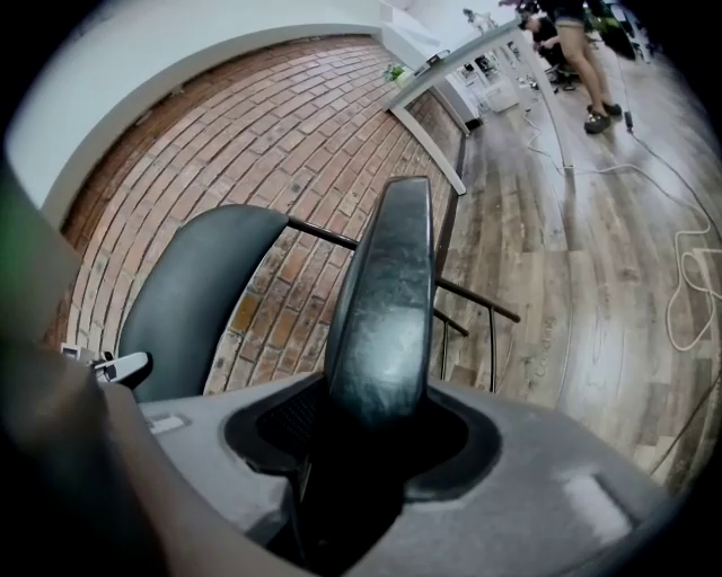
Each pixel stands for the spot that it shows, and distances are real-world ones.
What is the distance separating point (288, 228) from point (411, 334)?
50.0cm

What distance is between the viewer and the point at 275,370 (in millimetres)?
453

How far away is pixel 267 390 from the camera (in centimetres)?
7.2

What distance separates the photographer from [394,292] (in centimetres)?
10.2

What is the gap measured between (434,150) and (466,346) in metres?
1.115

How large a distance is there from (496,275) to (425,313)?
2.549 ft

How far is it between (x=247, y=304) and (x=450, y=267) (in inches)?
36.04

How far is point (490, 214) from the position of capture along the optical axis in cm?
78.3

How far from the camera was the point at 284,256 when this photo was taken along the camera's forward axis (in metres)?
0.468

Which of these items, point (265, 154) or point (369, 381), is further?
point (265, 154)

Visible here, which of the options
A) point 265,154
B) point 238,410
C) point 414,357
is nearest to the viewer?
point 238,410

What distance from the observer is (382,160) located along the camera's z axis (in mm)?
671

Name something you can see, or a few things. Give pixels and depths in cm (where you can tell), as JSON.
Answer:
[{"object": "backrest", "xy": [186, 298]}, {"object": "seat", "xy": [389, 293], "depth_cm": 10.2}, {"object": "thin frame tubes", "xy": [480, 298]}]

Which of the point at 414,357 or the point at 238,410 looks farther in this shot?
the point at 414,357

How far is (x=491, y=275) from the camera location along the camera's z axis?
661 millimetres

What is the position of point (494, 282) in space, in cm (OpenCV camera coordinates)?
(57.0, -3.7, 63.8)

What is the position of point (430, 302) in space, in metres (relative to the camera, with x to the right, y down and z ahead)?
(0.040, 0.007, 0.099)

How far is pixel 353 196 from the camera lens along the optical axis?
1.940ft
